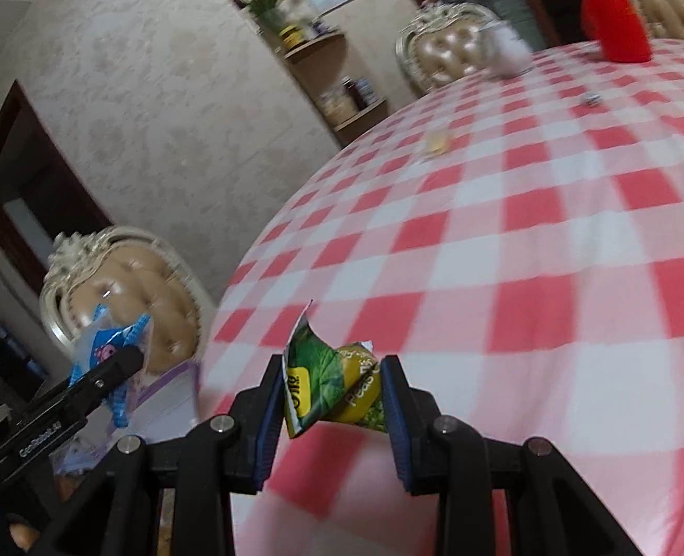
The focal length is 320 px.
The estimated depth of the box @ (164, 390) from the camera is 16 in.
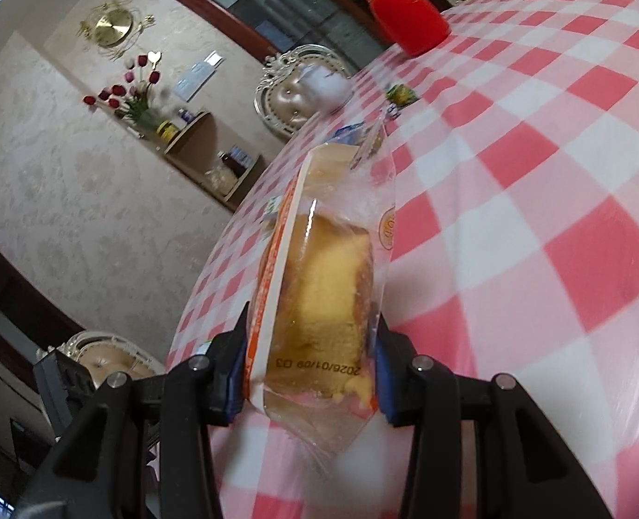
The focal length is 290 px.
The estimated depth of point (296, 345) from the camera is 4 in.
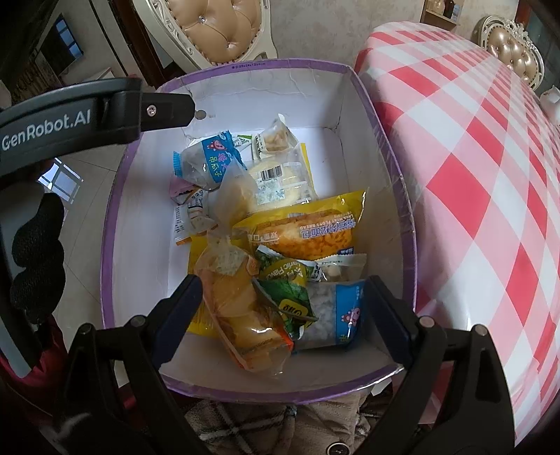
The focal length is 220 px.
The estimated depth of the yellow bread packet @ (308, 231) from the camera is 8 in.
